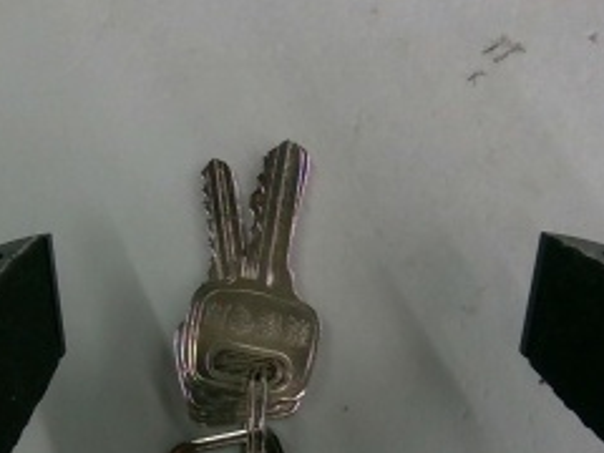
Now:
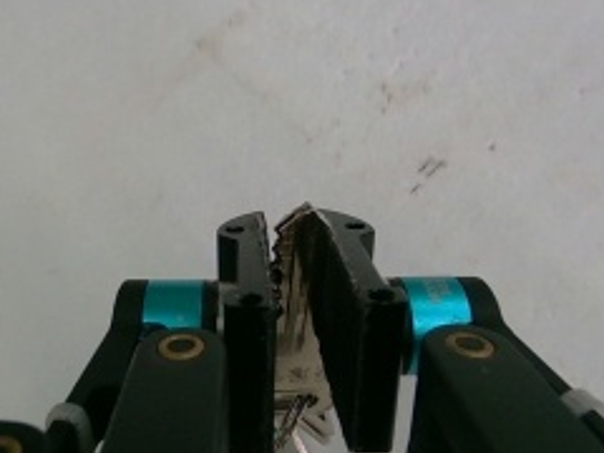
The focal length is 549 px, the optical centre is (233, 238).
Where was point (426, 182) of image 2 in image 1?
[491, 69]
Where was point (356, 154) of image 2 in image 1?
[401, 12]
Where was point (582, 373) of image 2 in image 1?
out of view
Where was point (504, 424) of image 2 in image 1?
on the gripper
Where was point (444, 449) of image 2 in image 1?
on the gripper
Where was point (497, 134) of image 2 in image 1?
[603, 20]
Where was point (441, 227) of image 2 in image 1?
[500, 136]
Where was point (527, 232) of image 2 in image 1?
out of view
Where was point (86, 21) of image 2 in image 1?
out of view
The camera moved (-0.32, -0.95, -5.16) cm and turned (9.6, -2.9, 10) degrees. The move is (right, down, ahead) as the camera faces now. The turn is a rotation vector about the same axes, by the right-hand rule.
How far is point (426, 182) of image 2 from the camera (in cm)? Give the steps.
Match in image 1: (491, 69)
Lens distortion: small
With the camera's turn undone = (491, 69) rotated by (-9.6, 2.9, -10) degrees = (489, 119)
Shift in x = 489 − 426 = 63 px
Pixels from centre = 489 − 233 = 256 px
Depth = (focal length × move right − pixels from centre × move ahead) ÷ shift = (549 × (-0.32) − 256 × (-5.16)) ÷ 63 = (-175.68 − (-1320.96)) ÷ 63 = 1145.28 ÷ 63 = 18.2 cm
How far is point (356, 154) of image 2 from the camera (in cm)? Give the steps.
Match in image 1: (401, 12)
Lens distortion: small
With the camera's turn undone = (401, 12) rotated by (-9.6, 2.9, -10) degrees = (389, 84)
Shift in y = 84 − 154 = -70 px
Pixels from centre = 84 − 238 = -154 px
Depth = (focal length × move down − pixels from centre × move ahead) ÷ shift = (549 × (-0.95) − (-154) × (-5.16)) ÷ (-70) = (-521.55 − 794.64) ÷ (-70) = -1316.19 ÷ (-70) = 18.8 cm
